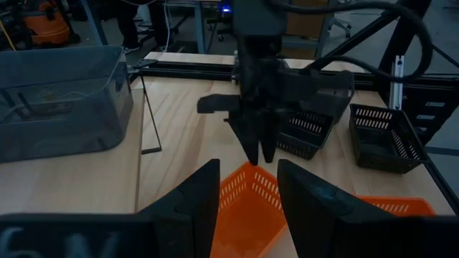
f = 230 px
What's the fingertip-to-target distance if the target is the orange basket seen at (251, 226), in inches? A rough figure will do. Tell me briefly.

Something like 11 inches.

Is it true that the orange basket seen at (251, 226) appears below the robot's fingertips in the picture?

Yes.

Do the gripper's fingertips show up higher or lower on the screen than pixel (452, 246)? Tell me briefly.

The gripper's fingertips are higher in the image.

